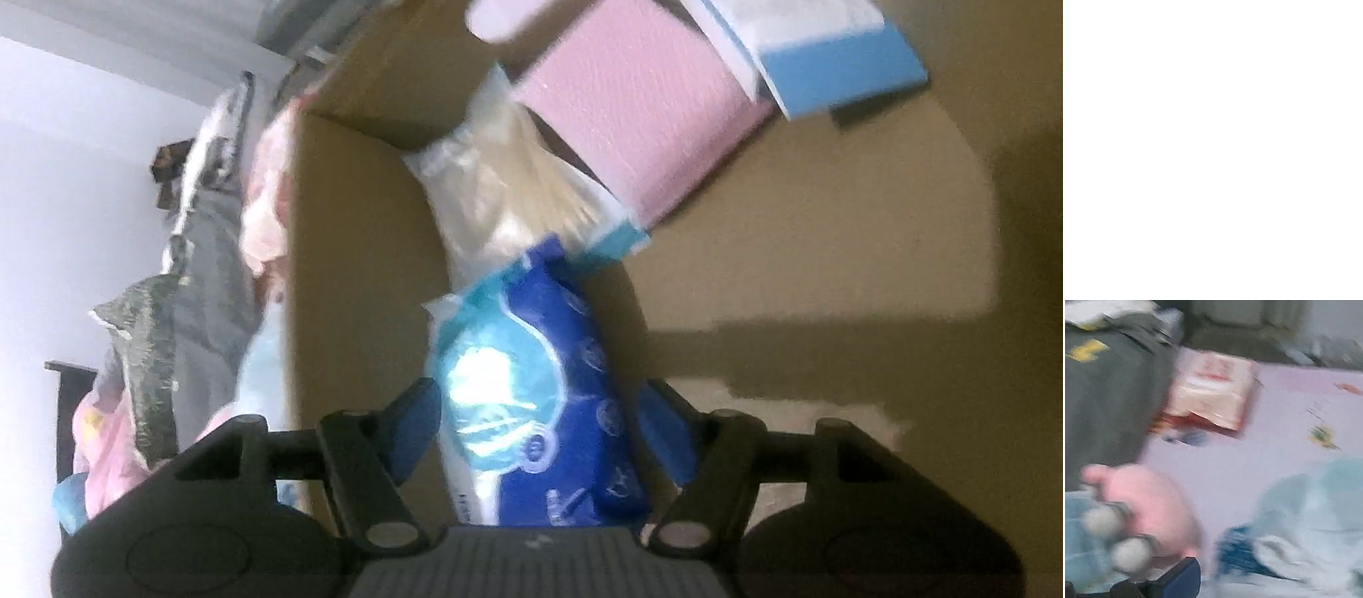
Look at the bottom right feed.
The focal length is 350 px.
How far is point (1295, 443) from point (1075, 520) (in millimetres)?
334

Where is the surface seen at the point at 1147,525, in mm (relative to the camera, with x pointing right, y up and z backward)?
(-58, -63, -290)

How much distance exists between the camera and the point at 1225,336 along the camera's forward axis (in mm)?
2196

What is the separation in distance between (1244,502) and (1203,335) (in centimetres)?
196.2

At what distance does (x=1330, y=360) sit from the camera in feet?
6.088

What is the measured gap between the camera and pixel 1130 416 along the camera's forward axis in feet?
1.451

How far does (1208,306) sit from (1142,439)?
215.5 cm

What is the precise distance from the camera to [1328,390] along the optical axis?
2.107 feet

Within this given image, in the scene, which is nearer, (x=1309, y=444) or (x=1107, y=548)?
(x=1107, y=548)

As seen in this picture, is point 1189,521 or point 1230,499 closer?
point 1189,521

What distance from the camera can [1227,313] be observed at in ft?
7.730

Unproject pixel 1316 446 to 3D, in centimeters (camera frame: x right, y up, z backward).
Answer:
(14.9, 0.4, -49.6)

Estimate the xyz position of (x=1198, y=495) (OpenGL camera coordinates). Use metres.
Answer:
(-0.018, -0.054, -0.407)

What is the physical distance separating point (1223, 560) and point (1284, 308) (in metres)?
2.280

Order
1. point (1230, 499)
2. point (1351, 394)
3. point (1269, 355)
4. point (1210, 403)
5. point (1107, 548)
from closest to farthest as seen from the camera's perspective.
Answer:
point (1107, 548), point (1230, 499), point (1210, 403), point (1351, 394), point (1269, 355)

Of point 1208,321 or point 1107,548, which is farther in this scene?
point 1208,321

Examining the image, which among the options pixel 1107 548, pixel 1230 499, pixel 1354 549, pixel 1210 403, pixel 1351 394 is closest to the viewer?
pixel 1354 549

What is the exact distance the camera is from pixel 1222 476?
1.430 ft

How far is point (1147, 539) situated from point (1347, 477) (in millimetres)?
182

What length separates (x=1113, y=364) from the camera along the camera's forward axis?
1.640 ft

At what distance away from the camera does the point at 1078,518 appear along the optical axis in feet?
0.898

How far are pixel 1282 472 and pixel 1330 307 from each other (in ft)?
6.248

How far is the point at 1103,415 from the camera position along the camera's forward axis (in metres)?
0.410
